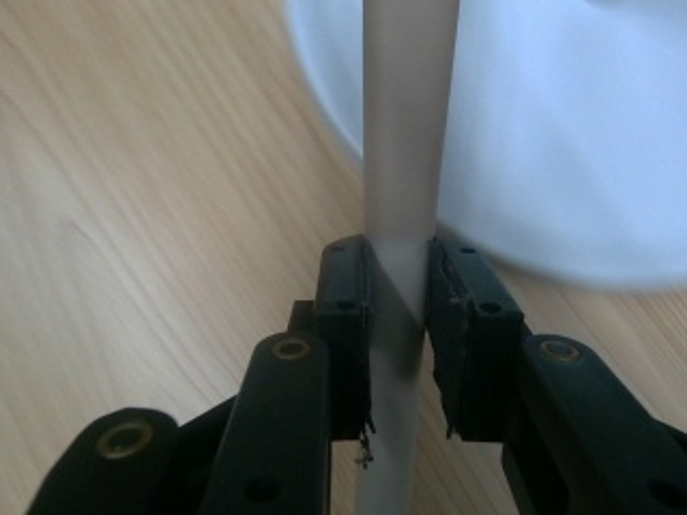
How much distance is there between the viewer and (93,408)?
130 millimetres

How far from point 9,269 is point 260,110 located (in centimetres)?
8.8

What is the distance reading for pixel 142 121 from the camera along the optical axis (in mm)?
147

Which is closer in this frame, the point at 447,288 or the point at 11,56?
the point at 447,288

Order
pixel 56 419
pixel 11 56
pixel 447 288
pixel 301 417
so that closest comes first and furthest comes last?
pixel 301 417 → pixel 447 288 → pixel 56 419 → pixel 11 56

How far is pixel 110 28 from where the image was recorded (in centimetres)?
15.3

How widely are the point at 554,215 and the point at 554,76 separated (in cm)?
4.8

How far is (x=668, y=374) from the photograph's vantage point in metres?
0.141

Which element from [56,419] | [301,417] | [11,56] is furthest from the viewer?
[11,56]

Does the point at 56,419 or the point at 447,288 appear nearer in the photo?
the point at 447,288

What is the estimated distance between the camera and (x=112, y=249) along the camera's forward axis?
5.47 inches

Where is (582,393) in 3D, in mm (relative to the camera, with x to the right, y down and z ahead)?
(32, 18, 61)

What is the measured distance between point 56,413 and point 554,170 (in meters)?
0.161

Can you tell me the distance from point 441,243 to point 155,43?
119mm

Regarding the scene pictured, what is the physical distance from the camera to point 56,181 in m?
0.142

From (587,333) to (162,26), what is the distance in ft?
0.552

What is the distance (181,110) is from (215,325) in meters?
0.069

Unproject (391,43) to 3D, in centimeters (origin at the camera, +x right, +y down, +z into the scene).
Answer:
(0.8, -3.4, 7.3)

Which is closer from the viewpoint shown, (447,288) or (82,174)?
(447,288)

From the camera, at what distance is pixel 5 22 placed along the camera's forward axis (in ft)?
0.496

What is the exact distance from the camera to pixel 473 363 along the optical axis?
0.076m

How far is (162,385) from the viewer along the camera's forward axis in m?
0.132

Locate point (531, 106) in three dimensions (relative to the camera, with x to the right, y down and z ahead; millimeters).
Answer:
(60, -48, 147)
